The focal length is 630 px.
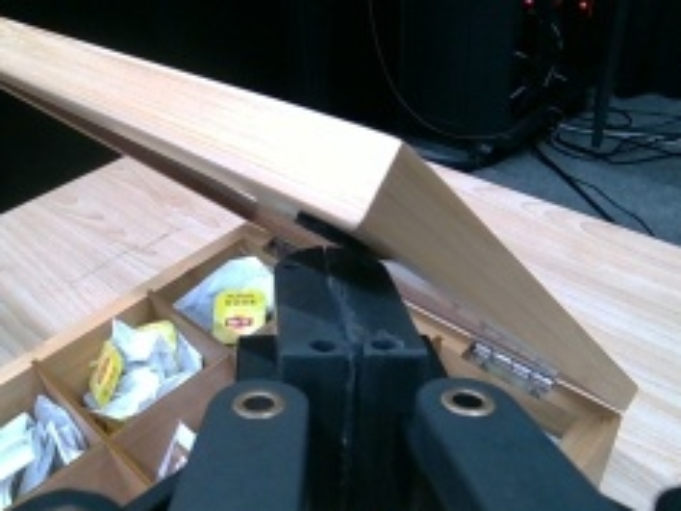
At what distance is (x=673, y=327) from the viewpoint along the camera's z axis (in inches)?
15.95

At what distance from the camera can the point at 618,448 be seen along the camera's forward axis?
0.34 meters

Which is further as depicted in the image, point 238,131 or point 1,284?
point 1,284

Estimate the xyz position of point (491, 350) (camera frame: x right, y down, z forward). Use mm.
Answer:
(66, 42, 286)

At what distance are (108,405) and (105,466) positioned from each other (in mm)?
44

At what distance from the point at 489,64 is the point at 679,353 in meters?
1.46

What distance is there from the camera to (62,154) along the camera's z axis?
1055 millimetres

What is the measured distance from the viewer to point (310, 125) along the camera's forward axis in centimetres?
7.2

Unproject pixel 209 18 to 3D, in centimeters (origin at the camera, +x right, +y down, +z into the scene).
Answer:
(-26.4, -47.4, 123.1)

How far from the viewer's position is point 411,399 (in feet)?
0.26

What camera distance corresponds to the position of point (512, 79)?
1790 mm

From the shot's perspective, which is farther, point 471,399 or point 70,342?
point 70,342

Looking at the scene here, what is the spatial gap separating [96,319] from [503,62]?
1.60 m

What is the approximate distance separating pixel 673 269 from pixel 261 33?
1120 millimetres

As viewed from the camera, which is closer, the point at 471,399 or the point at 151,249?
the point at 471,399

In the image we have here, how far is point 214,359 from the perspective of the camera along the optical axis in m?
0.31

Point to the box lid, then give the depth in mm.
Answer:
[240, 137], 76 mm

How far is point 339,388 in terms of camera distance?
7.7 cm
